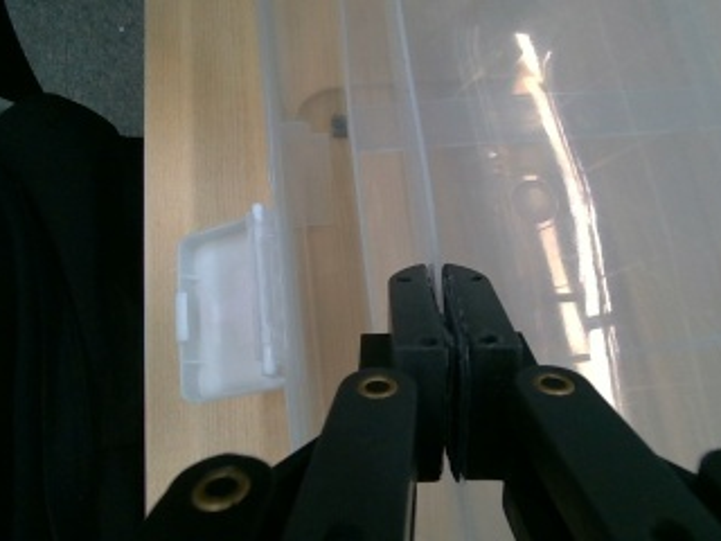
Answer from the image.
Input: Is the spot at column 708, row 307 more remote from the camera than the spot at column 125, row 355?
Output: Nope
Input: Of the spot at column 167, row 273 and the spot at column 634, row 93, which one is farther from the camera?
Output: The more distant is the spot at column 167, row 273.
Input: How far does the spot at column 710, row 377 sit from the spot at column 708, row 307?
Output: About 0.033 m.
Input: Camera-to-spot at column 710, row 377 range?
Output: The camera is 0.218 m from the spot at column 710, row 377.
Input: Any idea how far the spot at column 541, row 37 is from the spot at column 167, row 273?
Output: I'd say 0.229 m.
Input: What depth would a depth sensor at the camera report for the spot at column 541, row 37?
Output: 0.232 m or so.
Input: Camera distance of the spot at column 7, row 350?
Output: Looks like 0.249 m.
